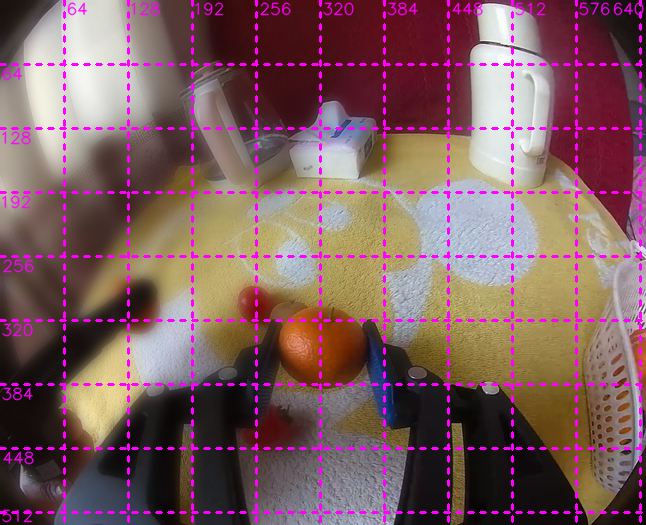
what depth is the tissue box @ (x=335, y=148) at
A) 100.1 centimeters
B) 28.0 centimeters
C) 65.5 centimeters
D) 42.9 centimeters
B)
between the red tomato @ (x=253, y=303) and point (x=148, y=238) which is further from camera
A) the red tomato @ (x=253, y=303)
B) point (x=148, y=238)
B)
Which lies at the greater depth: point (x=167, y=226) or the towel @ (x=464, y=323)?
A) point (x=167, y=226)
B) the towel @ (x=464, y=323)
A)
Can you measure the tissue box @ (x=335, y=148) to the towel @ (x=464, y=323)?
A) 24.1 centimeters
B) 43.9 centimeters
A)
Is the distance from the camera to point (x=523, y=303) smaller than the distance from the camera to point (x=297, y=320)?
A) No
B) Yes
A)
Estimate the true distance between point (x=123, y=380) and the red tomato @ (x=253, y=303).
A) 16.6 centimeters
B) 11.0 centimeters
A)
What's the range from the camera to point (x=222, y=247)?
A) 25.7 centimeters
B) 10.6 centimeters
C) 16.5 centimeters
A)
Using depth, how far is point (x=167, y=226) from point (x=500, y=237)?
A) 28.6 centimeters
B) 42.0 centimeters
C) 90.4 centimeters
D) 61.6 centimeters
B)
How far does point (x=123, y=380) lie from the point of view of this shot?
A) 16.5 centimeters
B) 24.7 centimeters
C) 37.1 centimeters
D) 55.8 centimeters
A)
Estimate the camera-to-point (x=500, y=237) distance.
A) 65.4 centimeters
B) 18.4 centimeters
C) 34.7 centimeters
B)
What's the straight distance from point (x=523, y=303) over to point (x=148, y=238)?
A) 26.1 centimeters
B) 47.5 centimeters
B)
